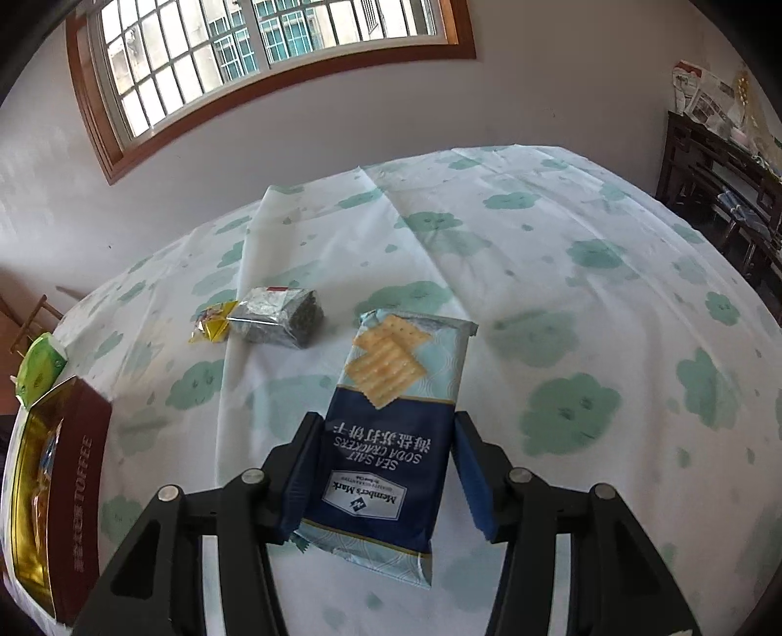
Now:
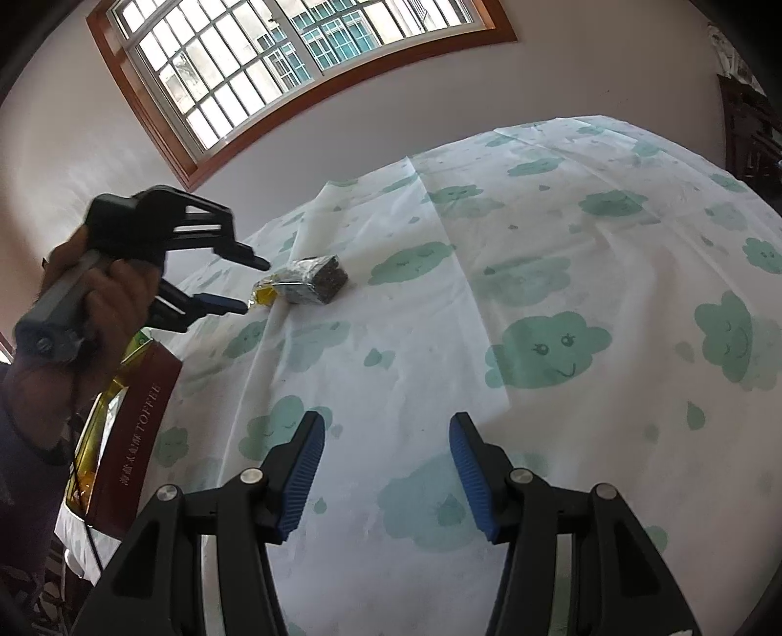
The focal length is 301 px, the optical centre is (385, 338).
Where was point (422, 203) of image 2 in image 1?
[396, 229]
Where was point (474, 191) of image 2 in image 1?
[452, 221]
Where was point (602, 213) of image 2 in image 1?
[590, 264]
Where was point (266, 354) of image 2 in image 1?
[232, 413]
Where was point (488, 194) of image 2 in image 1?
[469, 228]
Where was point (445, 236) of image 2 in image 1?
[437, 275]
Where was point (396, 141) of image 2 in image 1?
[331, 146]
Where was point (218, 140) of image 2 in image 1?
[148, 127]
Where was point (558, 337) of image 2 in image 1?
[579, 400]
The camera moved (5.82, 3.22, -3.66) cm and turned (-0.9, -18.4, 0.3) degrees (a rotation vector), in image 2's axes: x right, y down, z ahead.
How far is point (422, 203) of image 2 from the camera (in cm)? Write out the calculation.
Same point in image 1: (396, 229)
Lens distortion: too large to triangulate
Estimated depth ≈ 29.5 cm
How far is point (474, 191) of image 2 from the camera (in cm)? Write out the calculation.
Same point in image 1: (452, 221)
Lens distortion: too large to triangulate
Estimated depth ≈ 27.4 cm
